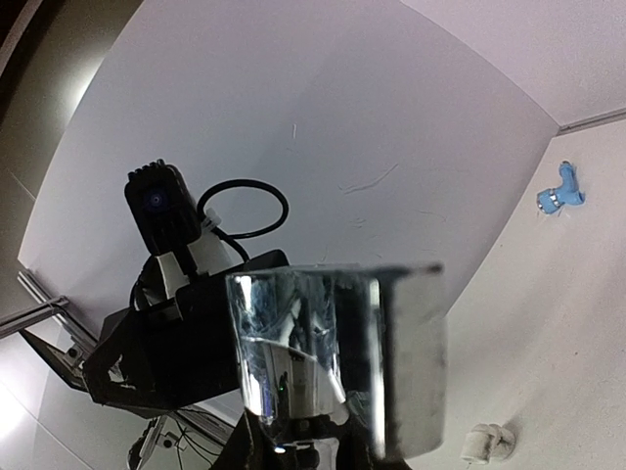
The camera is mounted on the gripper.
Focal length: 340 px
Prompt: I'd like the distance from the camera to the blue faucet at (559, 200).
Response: 0.429 meters or so.

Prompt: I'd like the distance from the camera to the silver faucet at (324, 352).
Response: 0.072 meters or so.

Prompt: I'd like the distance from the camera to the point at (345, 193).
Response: 0.637 meters or so.

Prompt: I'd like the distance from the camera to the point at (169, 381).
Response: 0.175 meters or so.

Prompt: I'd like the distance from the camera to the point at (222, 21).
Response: 0.614 meters or so.

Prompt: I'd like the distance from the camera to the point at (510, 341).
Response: 0.397 meters or so.

